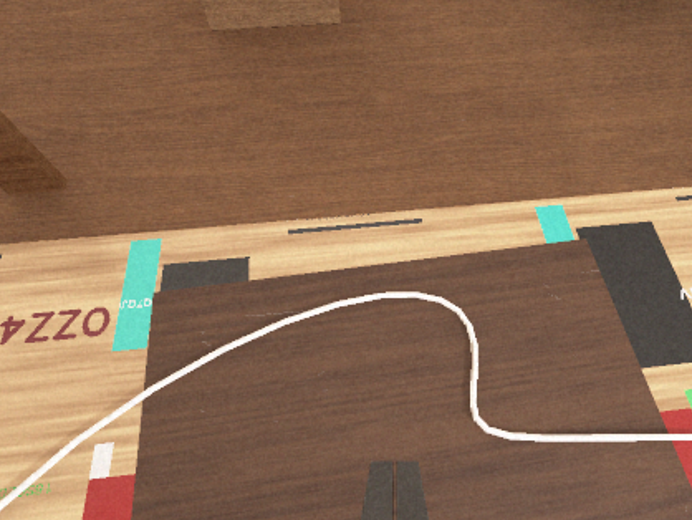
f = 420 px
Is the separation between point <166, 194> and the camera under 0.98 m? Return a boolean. false
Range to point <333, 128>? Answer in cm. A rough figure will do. Depth: 161 cm.
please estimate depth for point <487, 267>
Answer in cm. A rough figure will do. Close to 25 cm.
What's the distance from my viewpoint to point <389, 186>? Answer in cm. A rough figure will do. Point <389, 186> sits about 146 cm away.
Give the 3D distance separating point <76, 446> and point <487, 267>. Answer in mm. roughly 241 mm
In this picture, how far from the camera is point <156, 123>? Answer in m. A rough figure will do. 1.68 m.
